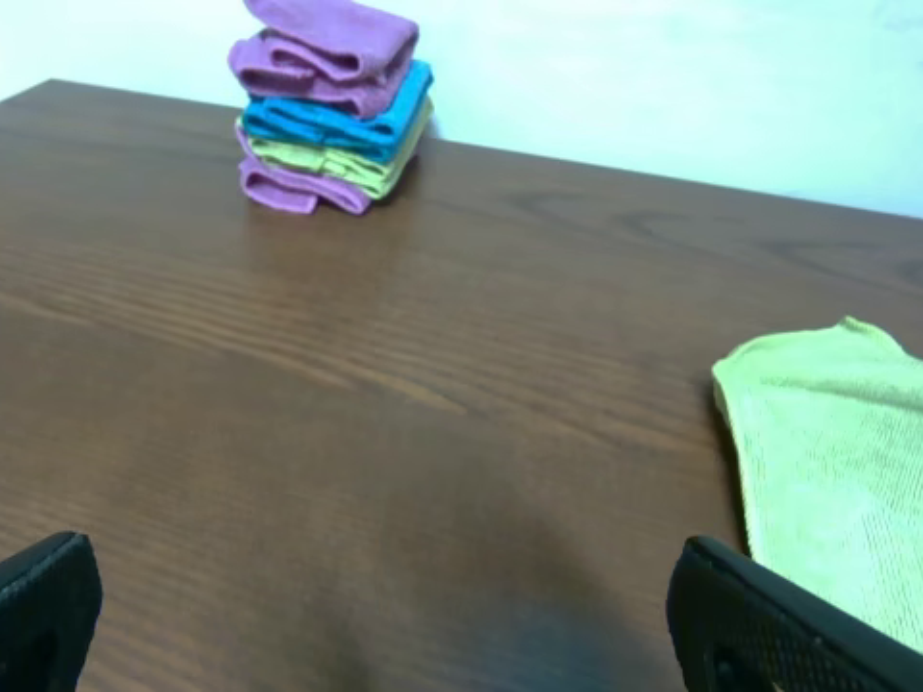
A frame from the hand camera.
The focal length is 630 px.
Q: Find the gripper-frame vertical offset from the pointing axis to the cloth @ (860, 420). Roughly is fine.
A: 11 cm down
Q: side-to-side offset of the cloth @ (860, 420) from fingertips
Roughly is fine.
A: 26 cm to the right
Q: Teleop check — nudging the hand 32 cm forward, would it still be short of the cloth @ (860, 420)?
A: no
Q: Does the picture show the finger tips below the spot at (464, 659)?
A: no
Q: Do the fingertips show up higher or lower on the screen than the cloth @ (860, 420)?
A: lower
